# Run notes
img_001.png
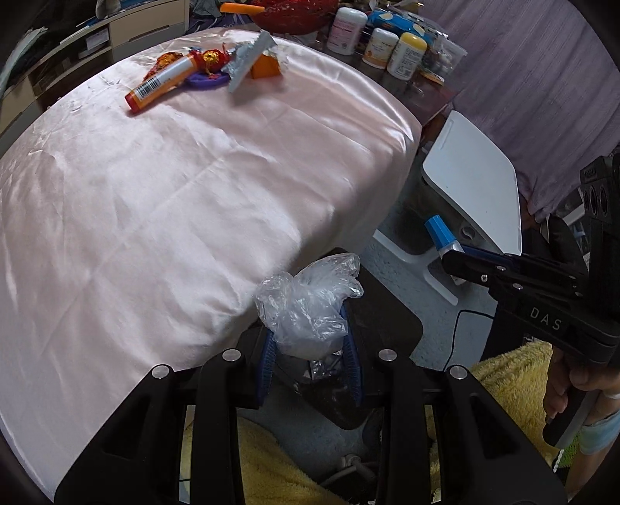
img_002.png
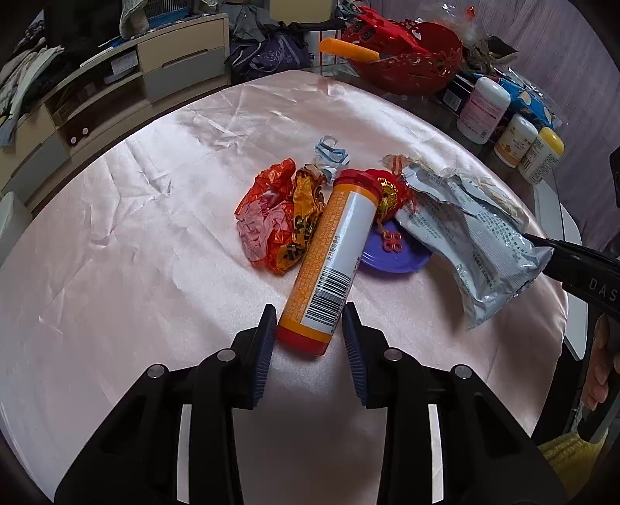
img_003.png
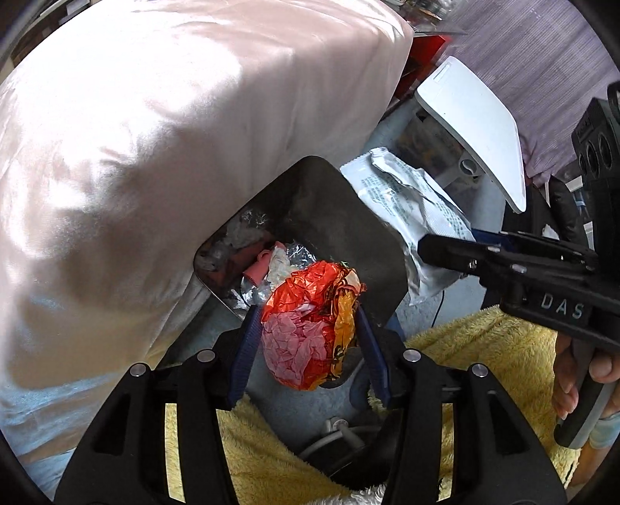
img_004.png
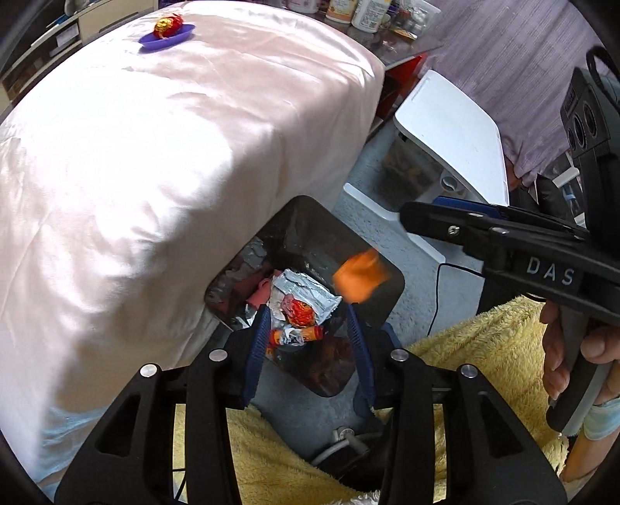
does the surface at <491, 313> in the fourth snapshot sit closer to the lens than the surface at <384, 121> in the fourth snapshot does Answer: Yes
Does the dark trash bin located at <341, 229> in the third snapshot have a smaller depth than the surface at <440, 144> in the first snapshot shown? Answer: Yes
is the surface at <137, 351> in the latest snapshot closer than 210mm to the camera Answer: Yes
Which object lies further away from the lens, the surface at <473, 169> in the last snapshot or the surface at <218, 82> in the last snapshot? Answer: The surface at <473, 169> in the last snapshot
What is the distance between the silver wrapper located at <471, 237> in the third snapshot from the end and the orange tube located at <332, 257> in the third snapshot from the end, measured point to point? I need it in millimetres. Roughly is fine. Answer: Roughly 83mm
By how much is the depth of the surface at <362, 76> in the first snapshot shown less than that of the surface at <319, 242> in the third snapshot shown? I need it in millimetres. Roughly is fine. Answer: 155mm
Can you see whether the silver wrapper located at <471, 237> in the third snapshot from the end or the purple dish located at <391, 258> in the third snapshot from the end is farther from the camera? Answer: The purple dish
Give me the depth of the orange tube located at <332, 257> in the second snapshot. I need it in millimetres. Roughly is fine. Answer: Roughly 113mm
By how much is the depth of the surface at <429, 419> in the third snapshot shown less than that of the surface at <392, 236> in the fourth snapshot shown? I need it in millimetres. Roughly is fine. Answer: 566mm
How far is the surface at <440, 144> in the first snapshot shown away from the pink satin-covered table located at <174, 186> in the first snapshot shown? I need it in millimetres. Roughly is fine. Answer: Roughly 601mm
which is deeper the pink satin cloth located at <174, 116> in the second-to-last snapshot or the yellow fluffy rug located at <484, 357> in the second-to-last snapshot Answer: The yellow fluffy rug
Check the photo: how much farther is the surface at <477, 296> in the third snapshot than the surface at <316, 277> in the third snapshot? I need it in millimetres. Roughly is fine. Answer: Roughly 465mm
